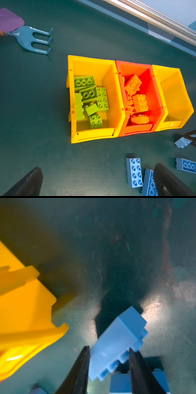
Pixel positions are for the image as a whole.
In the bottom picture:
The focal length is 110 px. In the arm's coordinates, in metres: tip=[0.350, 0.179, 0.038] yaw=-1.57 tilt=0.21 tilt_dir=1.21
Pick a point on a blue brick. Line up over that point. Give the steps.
Blue brick: pixel (118, 342)
Where the gripper would land: (104, 349)
Offset right in the image: about 0.011 m
Offset up in the image: about 0.011 m
Image right, in the arm's axes = (cos(yaw), sin(yaw)) = (cos(-1.57), sin(-1.57)) = (0.001, -1.000)
Image up, in the arm's axes = (-sin(yaw), cos(yaw)) = (1.000, 0.001)
Move = offset right * image right + offset up * image up = 0.011 * (0.001, -1.000) + 0.011 * (1.000, 0.001) = (0.011, -0.011) m
Goal = tip + move = (0.350, 0.179) + (0.011, -0.011) = (0.361, 0.168) m
Length of the move = sqrt(0.011^2 + (-0.011)^2) = 0.016 m
Lined up before moving (within 0.02 m)? 0.016 < 0.02, so yes
